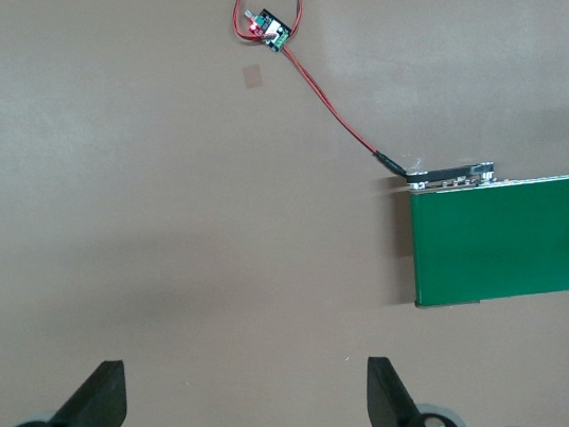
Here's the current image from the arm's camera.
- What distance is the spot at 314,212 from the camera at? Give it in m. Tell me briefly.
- Along the camera's viewing axis, the spot at 314,212 is 0.589 metres out.
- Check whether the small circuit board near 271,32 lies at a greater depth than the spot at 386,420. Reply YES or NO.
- YES
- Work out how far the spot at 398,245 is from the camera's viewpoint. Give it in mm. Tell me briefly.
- Measured from the camera, the spot at 398,245 is 598 millimetres away.
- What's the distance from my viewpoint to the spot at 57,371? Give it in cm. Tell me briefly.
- Along the camera's viewing axis, the spot at 57,371 is 62.3 centimetres out.
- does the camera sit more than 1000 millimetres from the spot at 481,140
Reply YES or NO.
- NO
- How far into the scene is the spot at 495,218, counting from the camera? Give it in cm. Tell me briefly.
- In this image, the depth of the spot at 495,218 is roughly 52.3 centimetres.
